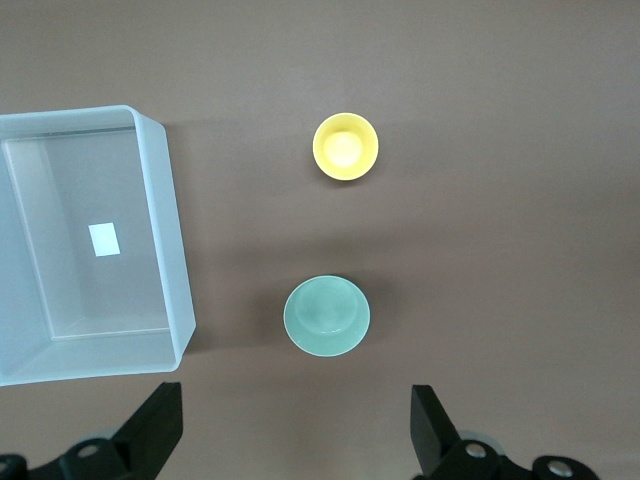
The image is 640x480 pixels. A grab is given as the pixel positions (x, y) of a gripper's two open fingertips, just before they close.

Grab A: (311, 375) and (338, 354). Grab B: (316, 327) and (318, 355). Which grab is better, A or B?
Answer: B

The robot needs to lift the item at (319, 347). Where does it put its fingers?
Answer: [[347, 315], [374, 312]]

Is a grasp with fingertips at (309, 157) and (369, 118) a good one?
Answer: Yes

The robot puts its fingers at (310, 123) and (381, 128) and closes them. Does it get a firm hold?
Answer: Yes

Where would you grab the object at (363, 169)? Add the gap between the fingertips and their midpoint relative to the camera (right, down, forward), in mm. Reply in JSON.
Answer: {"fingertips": [[312, 130], [380, 144]], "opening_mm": 89, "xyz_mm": [30, -137, 494]}

